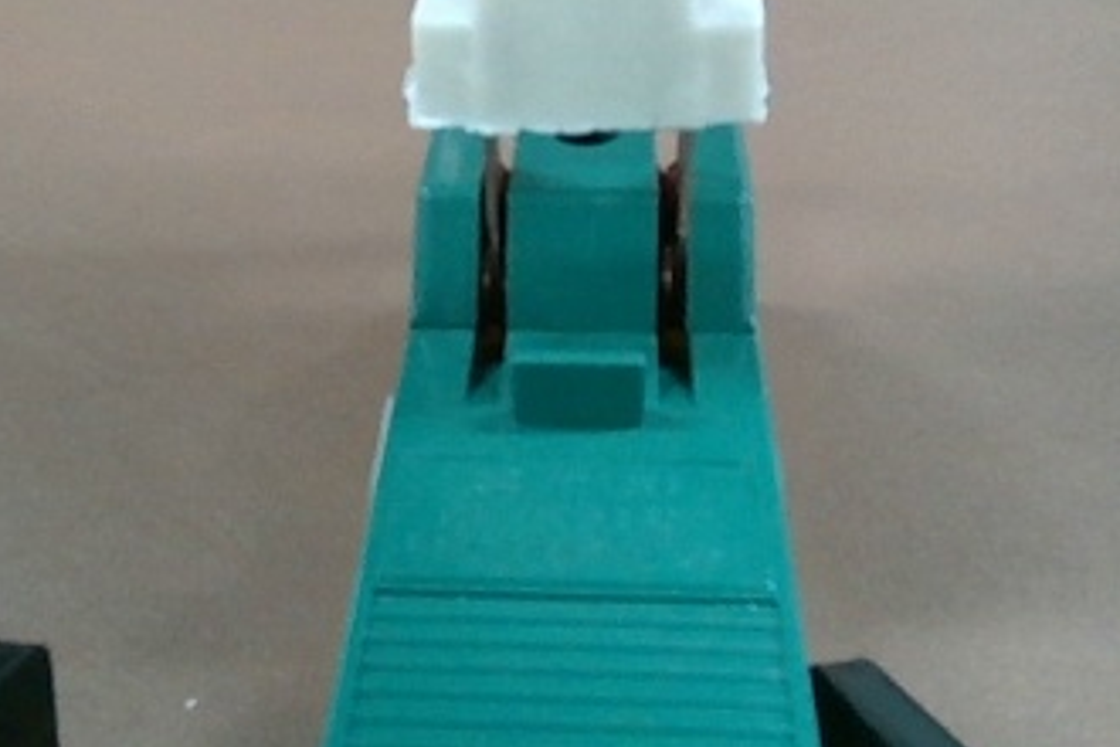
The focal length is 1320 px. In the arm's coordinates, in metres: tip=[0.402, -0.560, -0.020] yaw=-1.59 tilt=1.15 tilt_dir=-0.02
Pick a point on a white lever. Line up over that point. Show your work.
White lever: at (588, 8)
Where the gripper would land: (437, 695)
Error right in the image: about 0.021 m
Error up in the image: about 0.019 m
Image right, in the arm's axes = (cos(yaw), sin(yaw)) = (cos(-1.59), sin(-1.59)) = (-0.019, -1.000)
Image up, in the arm's axes = (-sin(yaw), cos(yaw)) = (1.000, -0.019)
Move = error right * image right + error up * image up = 0.021 * (-0.019, -1.000) + 0.019 * (1.000, -0.019) = (0.019, -0.021) m
Target = tip + move = (0.402, -0.560) + (0.019, -0.021) = (0.421, -0.581) m
Distance to move = sqrt(0.019^2 + (-0.021)^2) = 0.028 m
Lined up before the move (within 0.02 m)? 0.028 >= 0.02, so no
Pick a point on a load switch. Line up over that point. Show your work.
Load switch: at (568, 660)
Where the gripper would land: (437, 695)
Error right in the image: about 0.016 m
Error up in the image: about -0.029 m (as if seen from straight overhead; perspective puts the point's pixel above the landing spot)
Image right, in the arm's axes = (cos(yaw), sin(yaw)) = (cos(-1.59), sin(-1.59)) = (-0.019, -1.000)
Image up, in the arm's axes = (-sin(yaw), cos(yaw)) = (1.000, -0.019)
Move = error right * image right + error up * image up = 0.016 * (-0.019, -1.000) + (-0.029) * (1.000, -0.019) = (-0.029, -0.015) m
Target = tip + move = (0.402, -0.560) + (-0.029, -0.015) = (0.373, -0.575) m
Distance to move = sqrt((-0.029)^2 + (-0.015)^2) = 0.033 m
Lined up before the move (within 0.02 m)? 0.033 >= 0.02, so no
